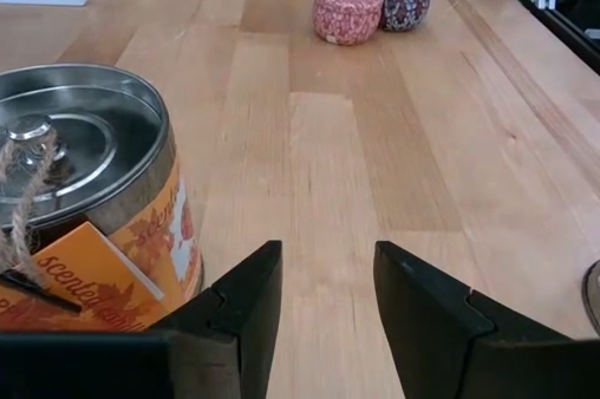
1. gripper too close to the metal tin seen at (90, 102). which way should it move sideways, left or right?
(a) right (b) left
(a)
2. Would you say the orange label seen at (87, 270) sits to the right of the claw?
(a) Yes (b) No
(b)
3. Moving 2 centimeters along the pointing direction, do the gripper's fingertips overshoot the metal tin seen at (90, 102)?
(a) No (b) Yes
(a)
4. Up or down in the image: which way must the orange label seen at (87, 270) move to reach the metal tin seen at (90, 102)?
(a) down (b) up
(b)
